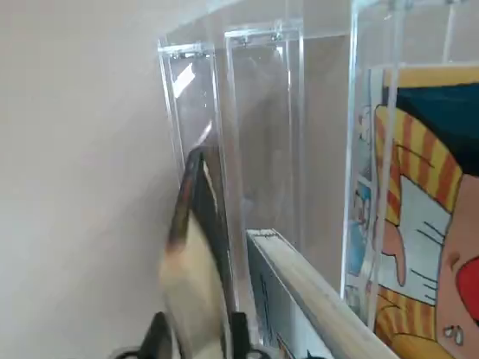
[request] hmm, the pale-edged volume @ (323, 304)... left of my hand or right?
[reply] Right.
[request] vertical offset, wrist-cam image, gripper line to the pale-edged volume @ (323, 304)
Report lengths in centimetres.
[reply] Up by 0.6 centimeters.
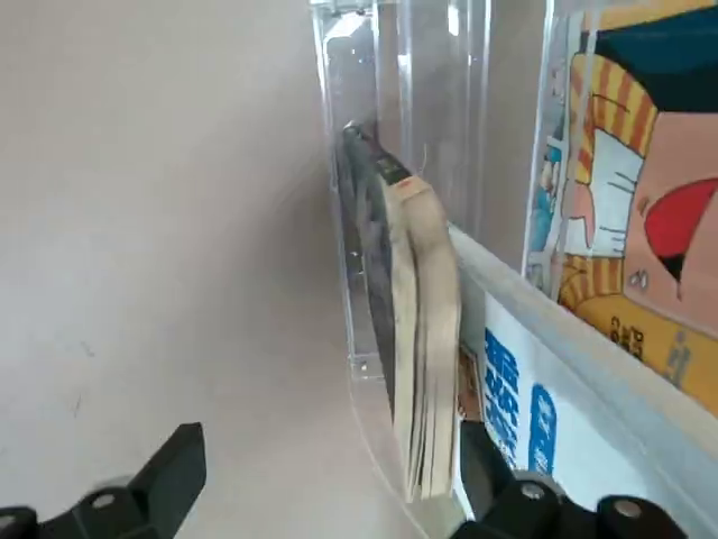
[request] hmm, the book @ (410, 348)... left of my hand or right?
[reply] Right.
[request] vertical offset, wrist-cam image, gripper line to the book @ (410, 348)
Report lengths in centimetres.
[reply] Up by 2.2 centimeters.
